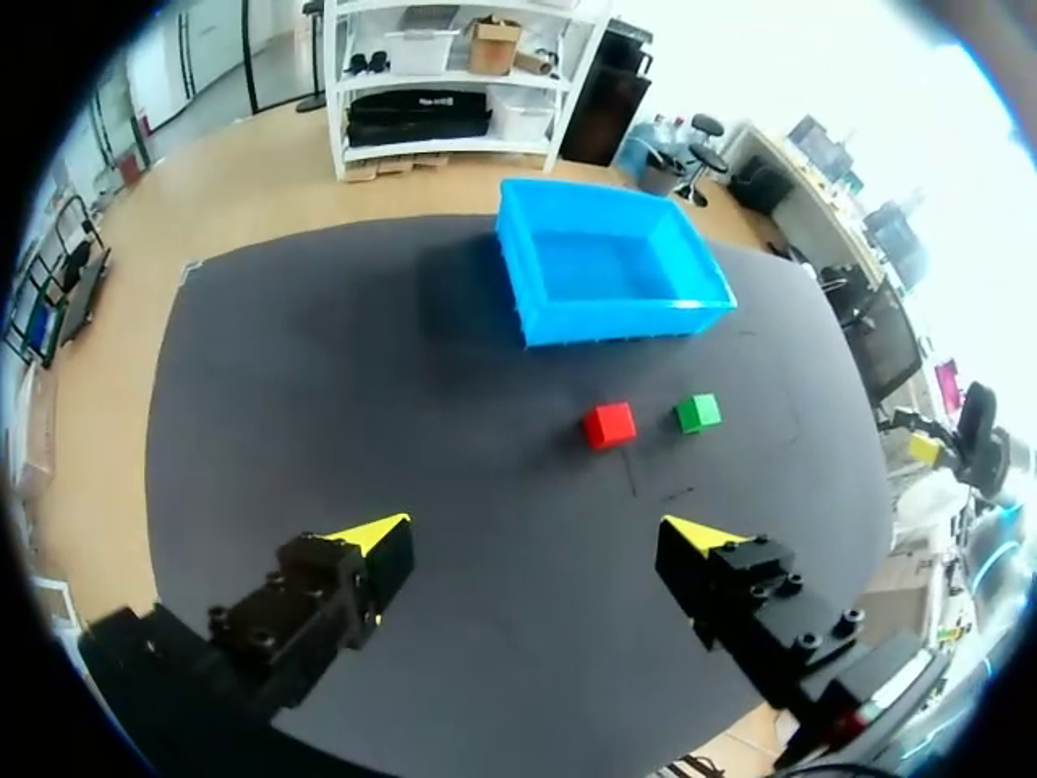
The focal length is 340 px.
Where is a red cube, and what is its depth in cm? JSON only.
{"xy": [610, 428], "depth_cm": 26.8}
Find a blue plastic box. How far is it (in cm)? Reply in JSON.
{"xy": [610, 263], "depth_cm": 37.1}
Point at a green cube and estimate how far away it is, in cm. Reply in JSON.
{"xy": [697, 412], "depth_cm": 29.6}
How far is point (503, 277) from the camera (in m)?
0.333
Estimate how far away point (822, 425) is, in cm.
39.1
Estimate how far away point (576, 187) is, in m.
0.311
